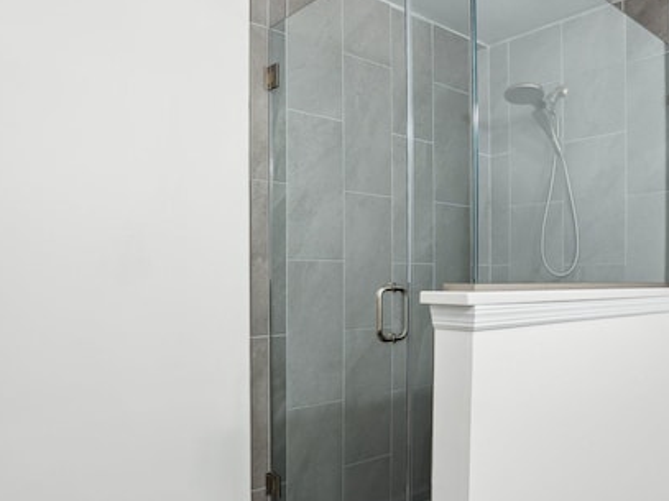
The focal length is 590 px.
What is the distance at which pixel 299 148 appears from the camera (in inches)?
85.8

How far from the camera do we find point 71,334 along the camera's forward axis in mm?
1771

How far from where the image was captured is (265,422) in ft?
7.36

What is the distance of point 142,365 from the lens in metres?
1.92

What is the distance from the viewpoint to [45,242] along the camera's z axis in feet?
5.67

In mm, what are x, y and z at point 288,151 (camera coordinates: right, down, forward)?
(-173, -364, 2225)

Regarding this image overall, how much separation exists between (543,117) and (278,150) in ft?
3.11

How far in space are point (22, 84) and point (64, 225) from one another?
419mm

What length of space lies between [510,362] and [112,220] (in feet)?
4.14

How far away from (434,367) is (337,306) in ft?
1.86

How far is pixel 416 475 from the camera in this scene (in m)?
1.67

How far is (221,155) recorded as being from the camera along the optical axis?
7.02 feet

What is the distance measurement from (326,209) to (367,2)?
2.18ft

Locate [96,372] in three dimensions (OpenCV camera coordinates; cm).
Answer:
(-75, 38, 181)

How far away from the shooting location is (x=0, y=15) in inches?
66.0

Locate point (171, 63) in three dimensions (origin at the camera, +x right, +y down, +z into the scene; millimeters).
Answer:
(-552, -631, 2022)

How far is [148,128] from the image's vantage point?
77.0 inches

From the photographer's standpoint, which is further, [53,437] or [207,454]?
[207,454]

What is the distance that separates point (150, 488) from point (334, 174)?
4.02 ft
